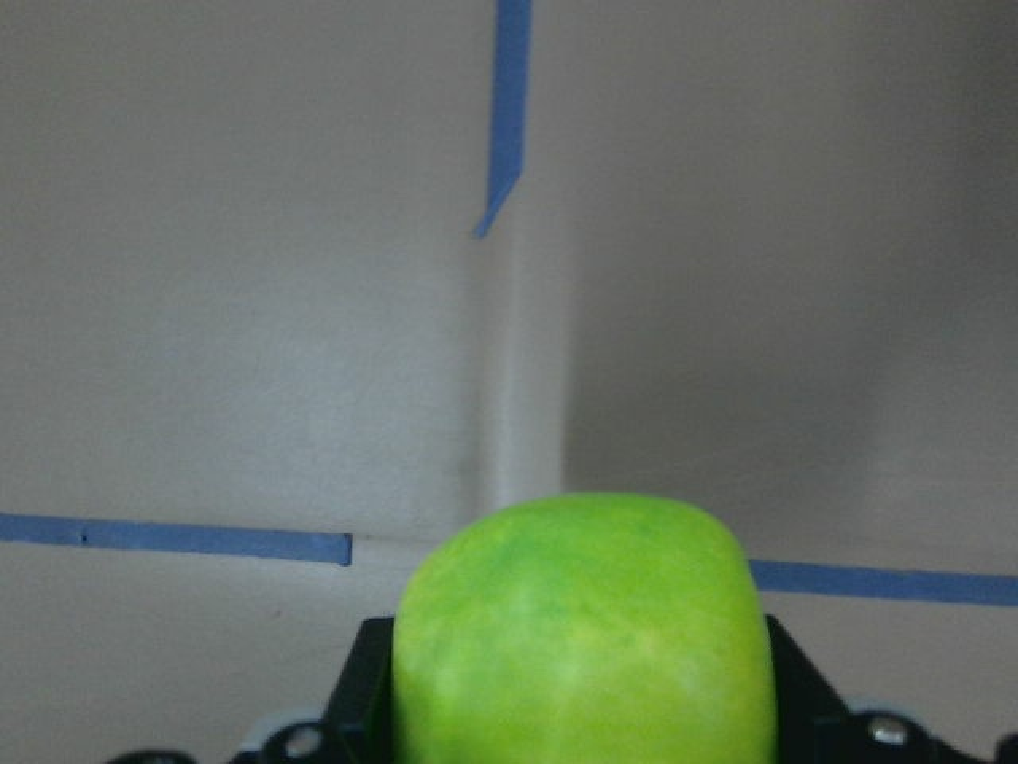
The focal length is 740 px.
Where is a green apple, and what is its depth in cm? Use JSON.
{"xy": [581, 627], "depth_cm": 13.8}
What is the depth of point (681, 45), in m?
0.201
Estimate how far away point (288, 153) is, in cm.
21.7
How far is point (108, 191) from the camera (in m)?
0.225
